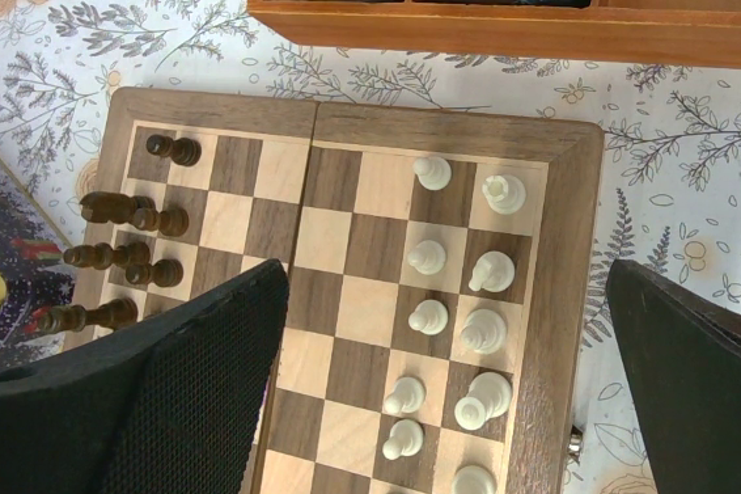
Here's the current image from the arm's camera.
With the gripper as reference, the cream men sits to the right.
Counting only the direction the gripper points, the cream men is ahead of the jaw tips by 3.6 centimeters.
